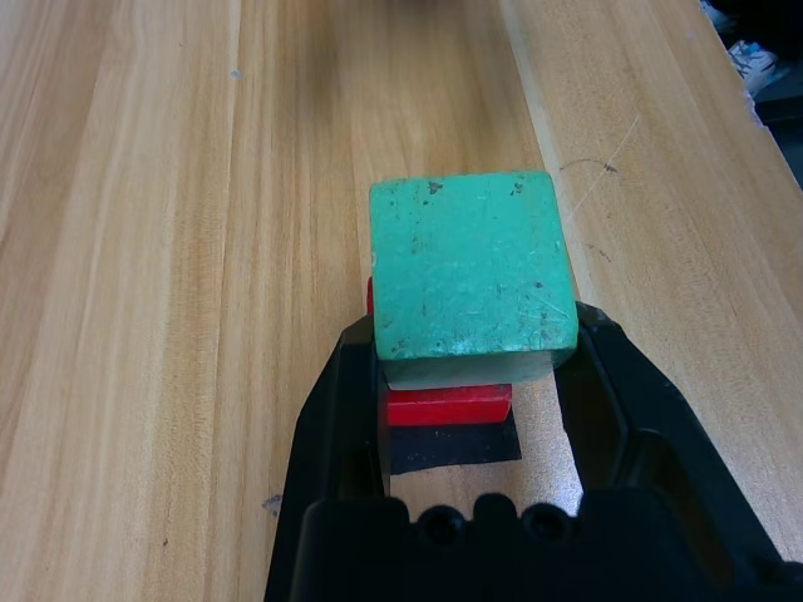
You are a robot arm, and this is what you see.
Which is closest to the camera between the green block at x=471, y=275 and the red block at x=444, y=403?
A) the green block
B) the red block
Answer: A
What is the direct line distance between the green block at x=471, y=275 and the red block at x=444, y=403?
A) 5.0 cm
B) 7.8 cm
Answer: A
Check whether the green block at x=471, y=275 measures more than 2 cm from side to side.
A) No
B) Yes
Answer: B
